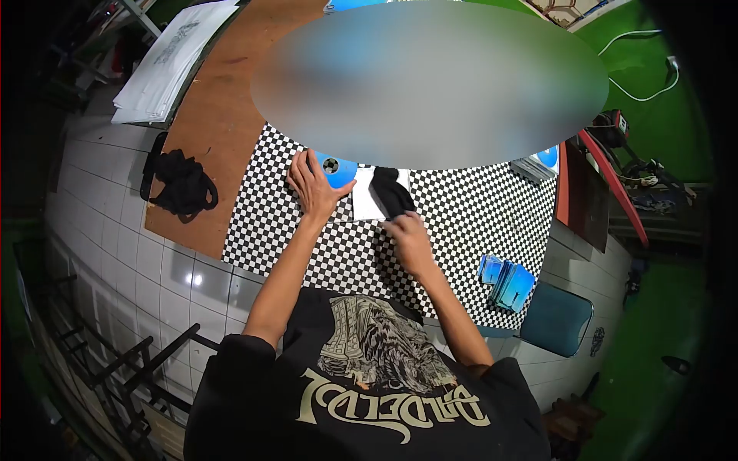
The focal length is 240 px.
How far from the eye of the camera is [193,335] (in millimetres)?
1174

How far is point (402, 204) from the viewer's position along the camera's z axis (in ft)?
1.751

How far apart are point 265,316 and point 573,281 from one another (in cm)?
245.1

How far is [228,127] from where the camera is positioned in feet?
1.608

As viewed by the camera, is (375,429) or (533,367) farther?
(533,367)

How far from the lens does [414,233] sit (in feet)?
1.482

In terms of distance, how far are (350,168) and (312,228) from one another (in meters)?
0.157

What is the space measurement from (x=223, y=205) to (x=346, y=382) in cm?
48.5

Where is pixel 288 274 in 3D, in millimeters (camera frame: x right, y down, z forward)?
(-132, 68, 417)

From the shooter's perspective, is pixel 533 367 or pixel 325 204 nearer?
pixel 325 204

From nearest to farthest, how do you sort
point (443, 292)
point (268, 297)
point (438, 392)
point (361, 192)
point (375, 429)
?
point (375, 429) → point (438, 392) → point (268, 297) → point (443, 292) → point (361, 192)

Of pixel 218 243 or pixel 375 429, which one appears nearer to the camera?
pixel 375 429

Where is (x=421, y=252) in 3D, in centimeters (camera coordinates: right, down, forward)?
(11.8, 2.9, 44.8)

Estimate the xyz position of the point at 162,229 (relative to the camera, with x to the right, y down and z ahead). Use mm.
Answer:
(-540, -20, 477)

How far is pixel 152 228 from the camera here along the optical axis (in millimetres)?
474

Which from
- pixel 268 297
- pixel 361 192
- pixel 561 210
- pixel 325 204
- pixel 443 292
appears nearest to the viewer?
pixel 268 297

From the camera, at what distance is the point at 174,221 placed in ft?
1.581

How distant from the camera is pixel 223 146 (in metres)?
0.493

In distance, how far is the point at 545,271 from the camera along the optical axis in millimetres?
1517

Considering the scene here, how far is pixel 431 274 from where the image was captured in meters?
0.448

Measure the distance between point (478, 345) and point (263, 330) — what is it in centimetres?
39.6

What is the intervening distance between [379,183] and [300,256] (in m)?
0.240

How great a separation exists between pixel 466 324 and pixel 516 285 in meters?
0.280
